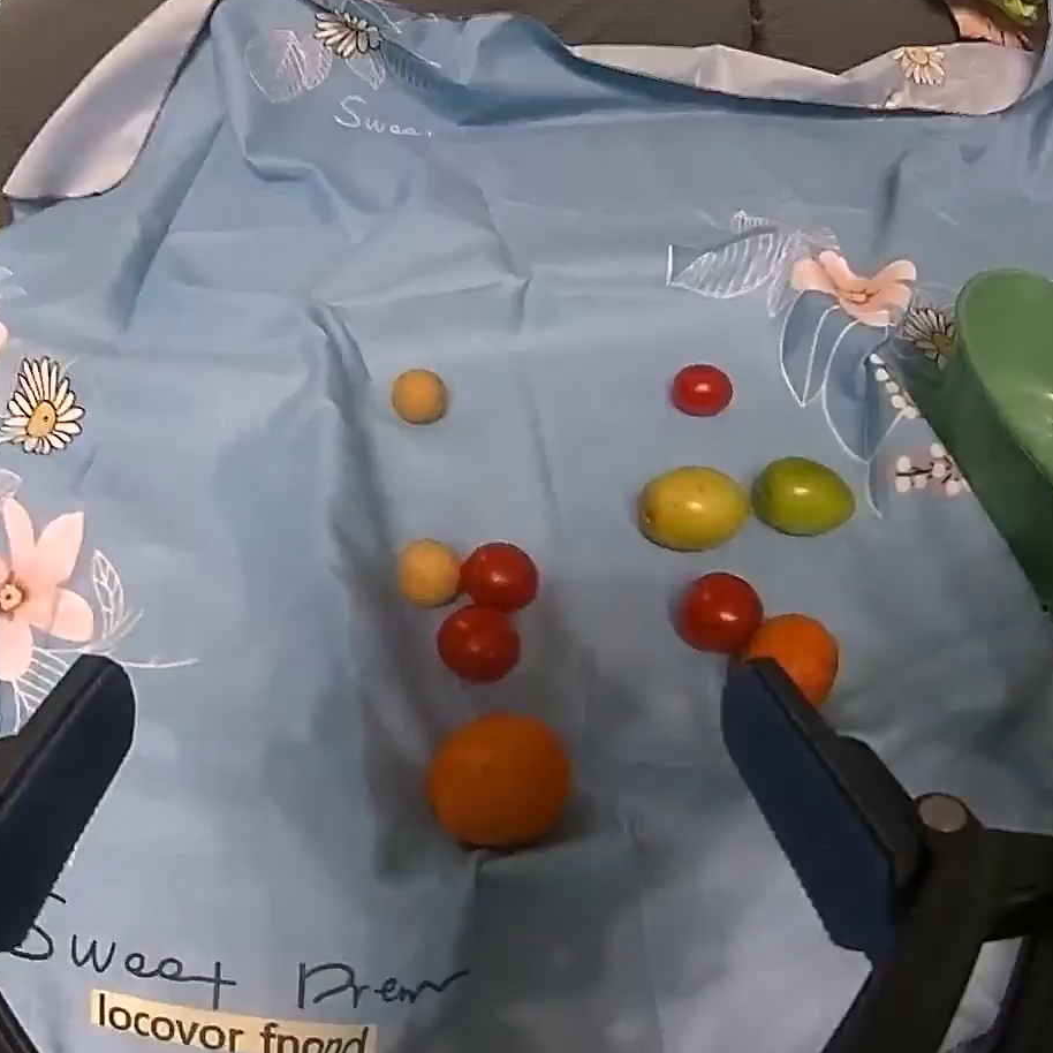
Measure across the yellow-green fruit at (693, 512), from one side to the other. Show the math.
Physical span ≈ 3.4 cm
Edges: (689, 467), (698, 551)
Span in the image = √((698 - 689)² + (551 - 467)²) = 84 px
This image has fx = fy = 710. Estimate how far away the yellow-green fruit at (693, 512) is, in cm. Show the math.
Distance = focal length · physical span / span in the image = 710 · 3.4 / 84 = 28.7 cm
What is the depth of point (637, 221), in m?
0.437
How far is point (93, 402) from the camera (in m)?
0.346
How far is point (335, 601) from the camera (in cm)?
24.7
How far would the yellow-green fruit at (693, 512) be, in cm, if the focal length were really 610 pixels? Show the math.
Distance = focal length · physical span / span in the image = 610 · 3.4 / 84 = 24.7 cm
